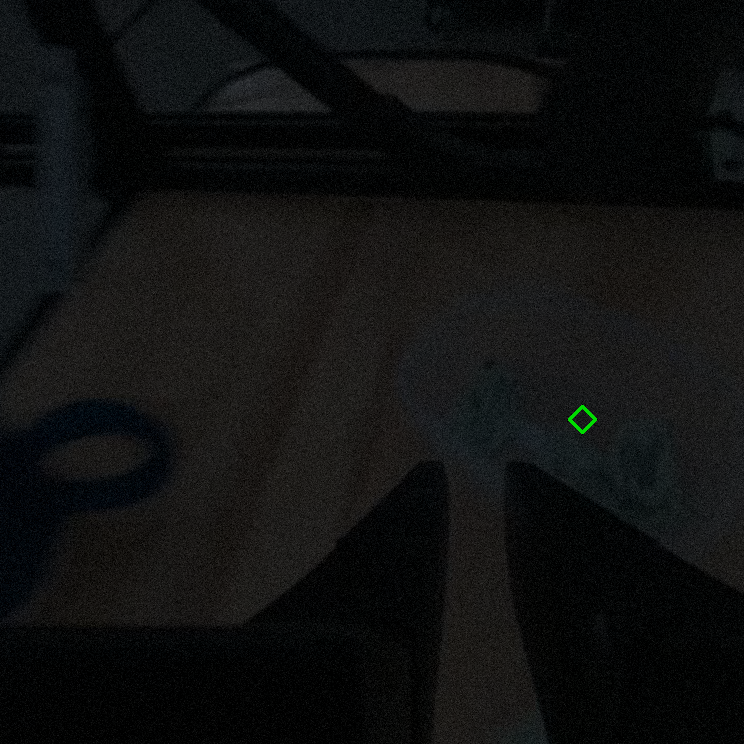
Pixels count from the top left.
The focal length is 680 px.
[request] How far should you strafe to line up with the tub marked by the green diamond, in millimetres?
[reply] 72 right
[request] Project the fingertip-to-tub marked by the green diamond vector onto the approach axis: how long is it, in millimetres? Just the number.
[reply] 194
